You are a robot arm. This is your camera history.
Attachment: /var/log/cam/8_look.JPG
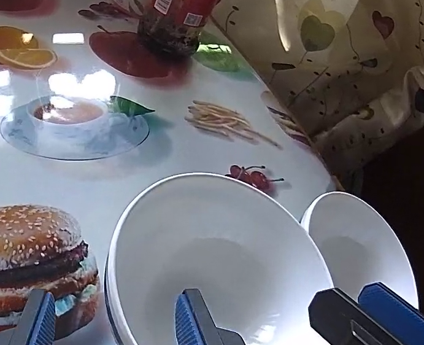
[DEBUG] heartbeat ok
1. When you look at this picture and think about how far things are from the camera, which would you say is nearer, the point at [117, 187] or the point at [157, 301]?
The point at [157, 301].
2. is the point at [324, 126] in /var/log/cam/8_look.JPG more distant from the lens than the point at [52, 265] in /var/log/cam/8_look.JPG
Yes.
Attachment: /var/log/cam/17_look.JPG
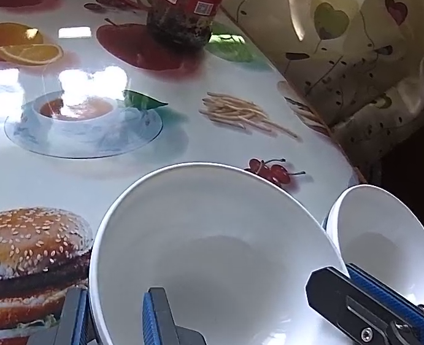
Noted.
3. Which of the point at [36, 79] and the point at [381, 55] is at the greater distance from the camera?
The point at [381, 55].
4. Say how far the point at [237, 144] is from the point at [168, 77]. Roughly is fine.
8 centimetres.
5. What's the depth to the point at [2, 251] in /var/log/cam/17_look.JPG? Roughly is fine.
16 centimetres.
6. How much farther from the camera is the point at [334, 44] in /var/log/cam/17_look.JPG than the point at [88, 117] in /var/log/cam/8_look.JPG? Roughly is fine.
22 centimetres.
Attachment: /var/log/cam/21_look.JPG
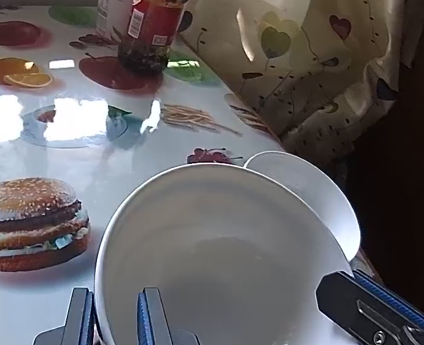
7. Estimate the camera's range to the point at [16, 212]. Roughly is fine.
24 centimetres.
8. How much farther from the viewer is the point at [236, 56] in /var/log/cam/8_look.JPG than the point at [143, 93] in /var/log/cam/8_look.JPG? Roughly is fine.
13 centimetres.
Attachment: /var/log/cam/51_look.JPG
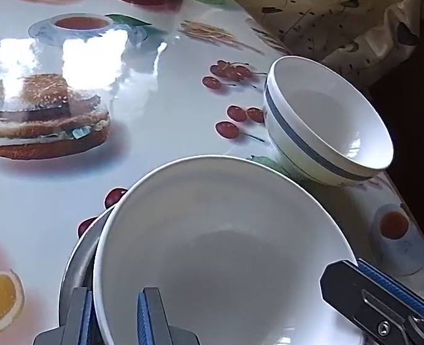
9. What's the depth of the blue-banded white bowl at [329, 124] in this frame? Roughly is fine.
30 centimetres.
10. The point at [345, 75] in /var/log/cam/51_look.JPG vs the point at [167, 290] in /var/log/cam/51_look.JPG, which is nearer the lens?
The point at [167, 290] in /var/log/cam/51_look.JPG.
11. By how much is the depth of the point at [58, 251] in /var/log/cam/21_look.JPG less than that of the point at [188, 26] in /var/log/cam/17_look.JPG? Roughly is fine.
10 centimetres.
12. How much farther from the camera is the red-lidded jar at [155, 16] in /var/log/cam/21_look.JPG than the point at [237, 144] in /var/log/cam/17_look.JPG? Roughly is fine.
11 centimetres.
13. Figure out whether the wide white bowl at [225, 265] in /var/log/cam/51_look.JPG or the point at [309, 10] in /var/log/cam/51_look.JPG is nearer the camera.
The wide white bowl at [225, 265] in /var/log/cam/51_look.JPG.
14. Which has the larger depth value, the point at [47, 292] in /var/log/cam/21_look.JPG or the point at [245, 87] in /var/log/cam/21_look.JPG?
The point at [245, 87] in /var/log/cam/21_look.JPG.
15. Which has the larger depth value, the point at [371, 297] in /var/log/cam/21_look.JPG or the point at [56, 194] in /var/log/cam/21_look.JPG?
The point at [56, 194] in /var/log/cam/21_look.JPG.
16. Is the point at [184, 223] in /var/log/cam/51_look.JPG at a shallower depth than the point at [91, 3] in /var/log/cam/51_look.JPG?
Yes.
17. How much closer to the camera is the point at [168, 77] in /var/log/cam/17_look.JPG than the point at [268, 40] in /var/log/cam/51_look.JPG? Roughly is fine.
12 centimetres.
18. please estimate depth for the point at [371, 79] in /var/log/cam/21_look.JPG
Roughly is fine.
63 centimetres.
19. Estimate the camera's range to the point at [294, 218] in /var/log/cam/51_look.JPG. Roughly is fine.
17 centimetres.
